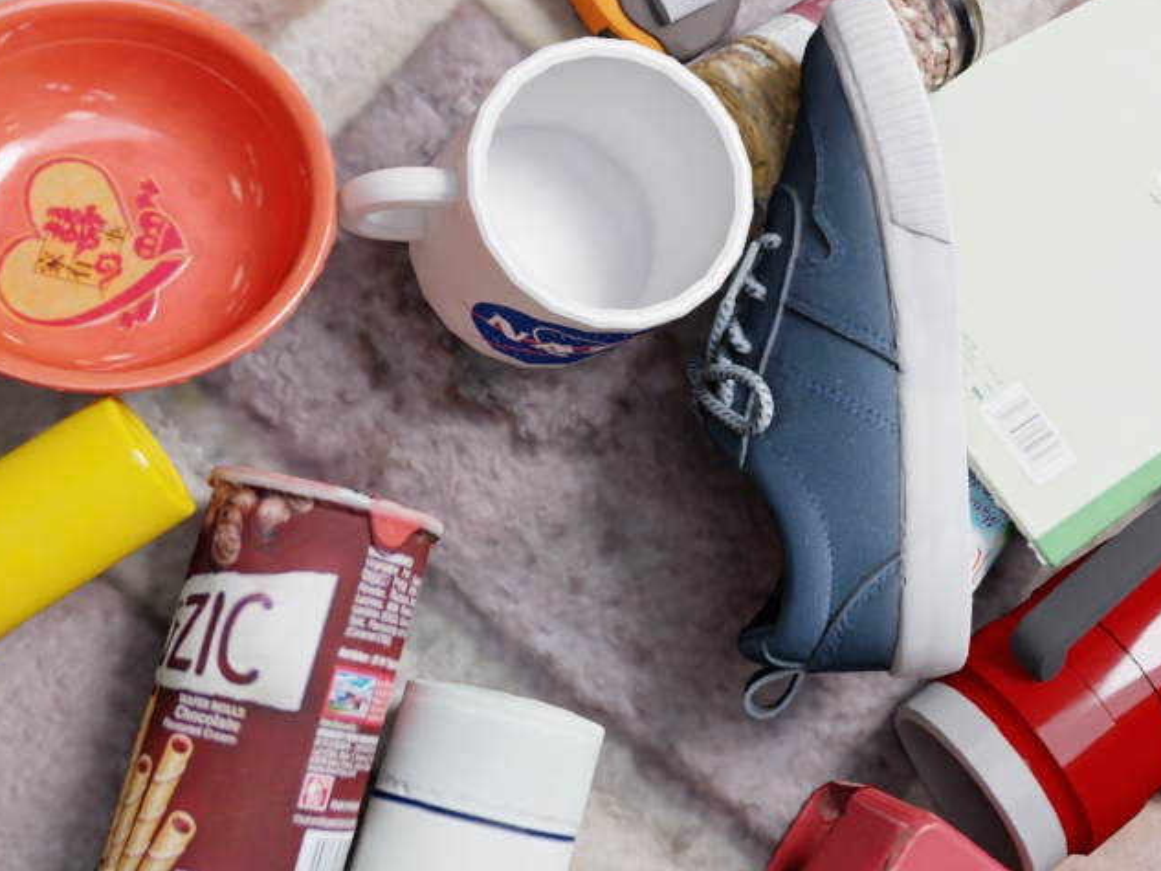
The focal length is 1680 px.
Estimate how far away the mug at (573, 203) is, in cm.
54.8
